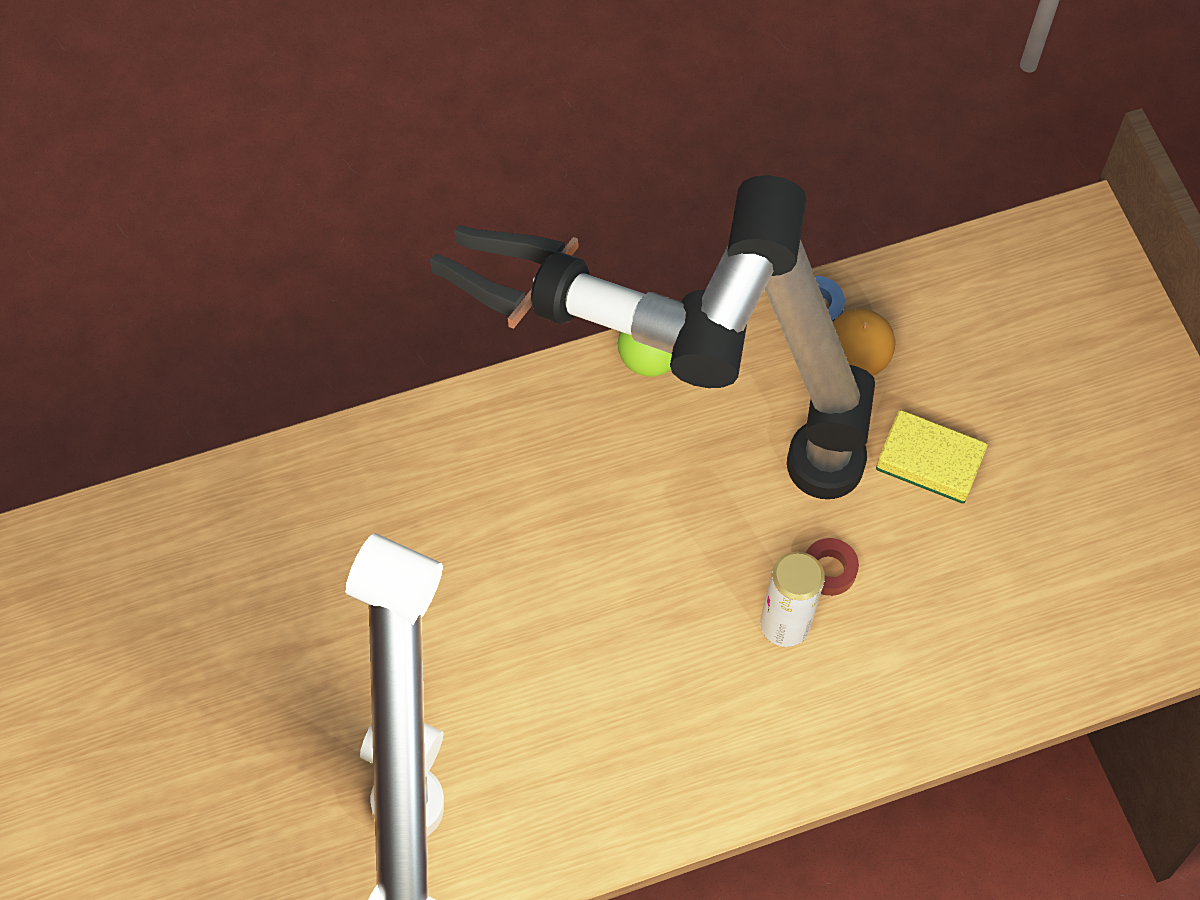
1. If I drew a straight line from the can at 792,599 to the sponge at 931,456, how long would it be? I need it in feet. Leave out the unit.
0.9
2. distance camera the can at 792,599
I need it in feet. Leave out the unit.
8.3
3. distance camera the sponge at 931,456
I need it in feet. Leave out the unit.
8.9
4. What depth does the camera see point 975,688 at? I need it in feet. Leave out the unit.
8.6
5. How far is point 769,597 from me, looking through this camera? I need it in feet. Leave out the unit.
8.4
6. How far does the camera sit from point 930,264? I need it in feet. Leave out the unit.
9.3
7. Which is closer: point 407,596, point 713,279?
point 407,596
